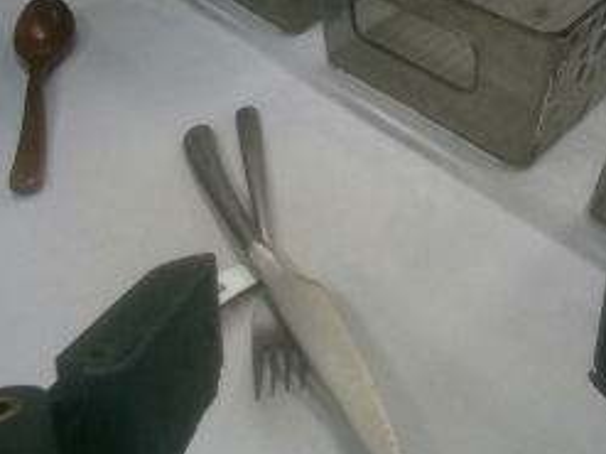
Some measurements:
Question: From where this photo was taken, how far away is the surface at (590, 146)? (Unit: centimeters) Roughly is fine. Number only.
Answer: 27

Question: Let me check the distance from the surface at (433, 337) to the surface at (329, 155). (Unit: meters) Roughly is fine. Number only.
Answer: 0.12

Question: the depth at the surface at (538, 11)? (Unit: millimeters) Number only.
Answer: 343

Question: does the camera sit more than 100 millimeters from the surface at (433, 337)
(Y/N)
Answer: Y

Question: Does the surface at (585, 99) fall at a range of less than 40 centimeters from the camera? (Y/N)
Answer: Y

